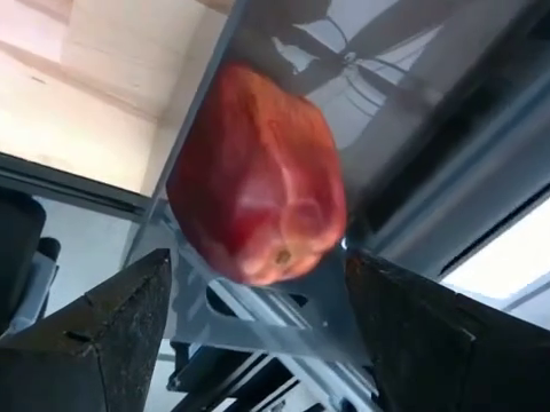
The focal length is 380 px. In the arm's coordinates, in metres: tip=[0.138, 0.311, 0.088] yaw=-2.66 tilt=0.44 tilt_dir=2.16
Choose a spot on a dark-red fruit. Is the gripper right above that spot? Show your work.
Dark-red fruit: at (262, 176)
Spot straight below the gripper: (261, 211)
Offset right in the picture: about 0.001 m
Offset up in the picture: about 0.008 m
Picture right, in the arm's axes = (cos(yaw), sin(yaw)) = (cos(-2.66), sin(-2.66)) = (-0.886, -0.463)
Picture up, in the arm's axes = (-sin(yaw), cos(yaw)) = (0.463, -0.886)
Move = offset right * picture right + offset up * picture up = 0.001 * (-0.886, -0.463) + 0.008 * (0.463, -0.886) = (0.003, -0.008) m
Goal = tip + move = (0.138, 0.311) + (0.003, -0.008) = (0.141, 0.303) m
Length of the move = sqrt(0.003^2 + (-0.008)^2) = 0.009 m
Lined up (within 0.02 m)? 0.009 < 0.02, so yes
